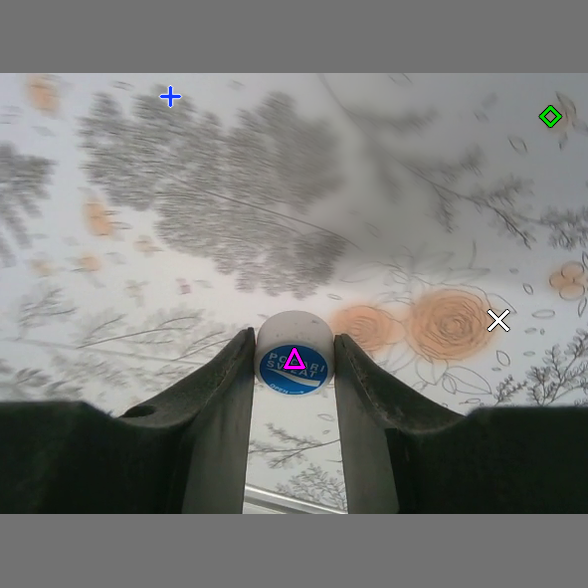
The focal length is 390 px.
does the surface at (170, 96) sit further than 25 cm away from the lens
nope
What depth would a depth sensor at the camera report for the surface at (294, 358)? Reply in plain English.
It's 13.5 cm away.
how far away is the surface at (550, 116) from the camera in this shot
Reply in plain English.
Roughly 13.9 cm.
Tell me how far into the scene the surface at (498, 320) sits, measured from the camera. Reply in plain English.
17.7 cm or so.
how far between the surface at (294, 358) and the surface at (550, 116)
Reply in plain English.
Roughly 12.8 cm in a straight line.
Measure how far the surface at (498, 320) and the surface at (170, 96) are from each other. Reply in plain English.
It comes to 17.4 cm.
